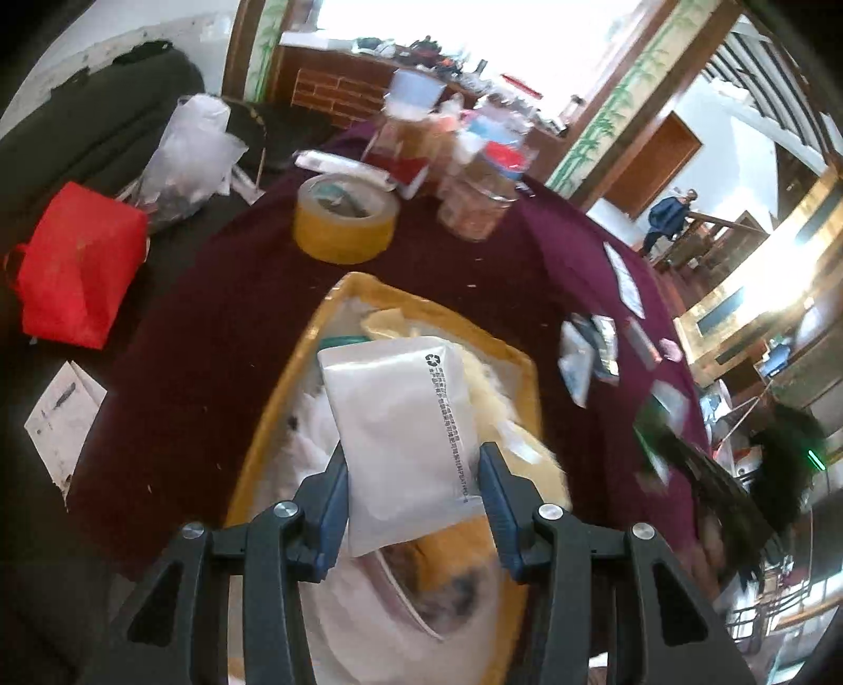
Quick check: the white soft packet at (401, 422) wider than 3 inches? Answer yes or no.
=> no
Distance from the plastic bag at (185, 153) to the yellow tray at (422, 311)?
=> 29.9 inches
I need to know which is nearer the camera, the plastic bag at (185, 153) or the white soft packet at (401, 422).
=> the white soft packet
